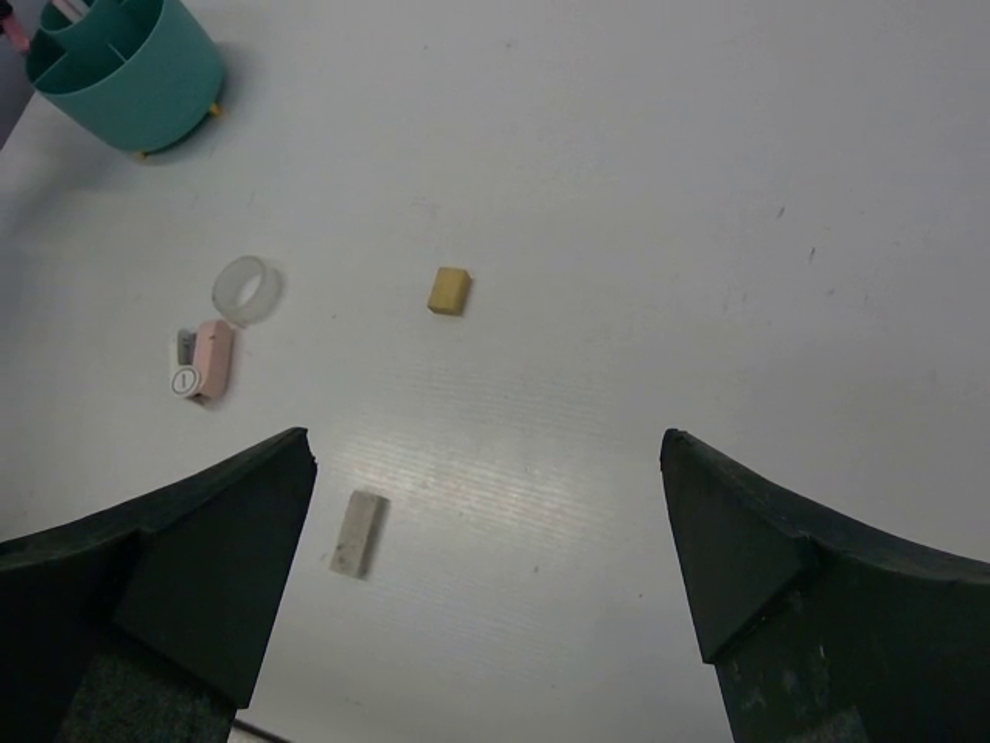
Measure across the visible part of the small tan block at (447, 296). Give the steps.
True size ≈ 3.5 cm
Opposite edges: (443, 313), (456, 269)
Size in the image = √((456 − 443)² + (313 − 269)²) = 46 px
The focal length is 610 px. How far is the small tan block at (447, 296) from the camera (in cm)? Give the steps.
Depth = focal length × true size / size in the image = 610 × 3.5 / 46 = 46.4 cm
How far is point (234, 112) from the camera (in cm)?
58.5
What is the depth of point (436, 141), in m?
0.503
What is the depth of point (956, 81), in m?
0.400
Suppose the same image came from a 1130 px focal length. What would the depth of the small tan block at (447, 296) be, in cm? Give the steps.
Depth = focal length × true size / size in the image = 1130 × 3.5 / 46 = 86.0 cm
